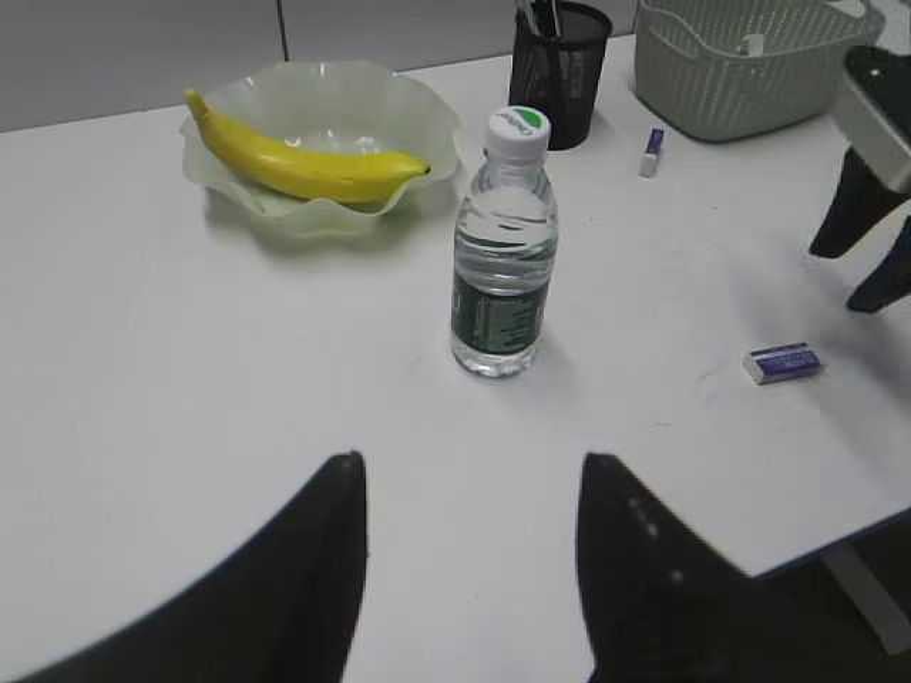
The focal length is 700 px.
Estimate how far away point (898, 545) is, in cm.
110.8
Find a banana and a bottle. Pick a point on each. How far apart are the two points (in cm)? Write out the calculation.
Banana: pixel (305, 174), depth ≈ 54.0 cm
Bottle: pixel (507, 216), depth ≈ 36.6 cm
Offset in the image plane ≈ 15.4 cm
Depth offset = 54.0 − 36.6 = 17.4 cm
Straight-line distance = √(offset in the image plane² + depth offset²) = √(15.4² + 17.4²) = 23.2 cm
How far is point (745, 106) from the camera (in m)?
0.613
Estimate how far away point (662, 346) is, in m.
0.477
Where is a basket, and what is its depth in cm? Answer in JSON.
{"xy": [722, 84], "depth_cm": 59.8}
